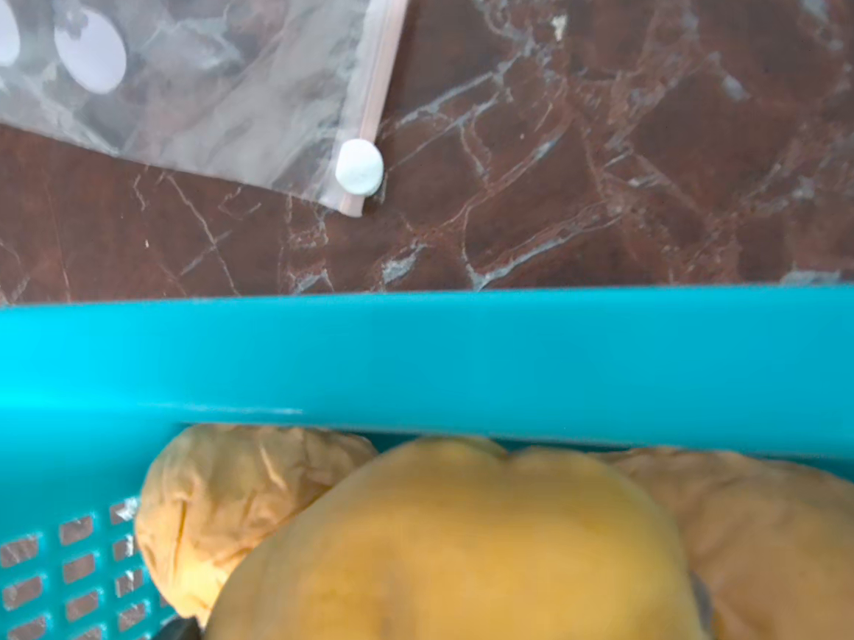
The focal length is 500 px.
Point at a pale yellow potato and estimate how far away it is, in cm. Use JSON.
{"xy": [454, 637], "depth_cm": 6.5}
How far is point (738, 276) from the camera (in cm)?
14.2
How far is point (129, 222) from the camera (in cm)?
19.7
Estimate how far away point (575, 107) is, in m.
0.15
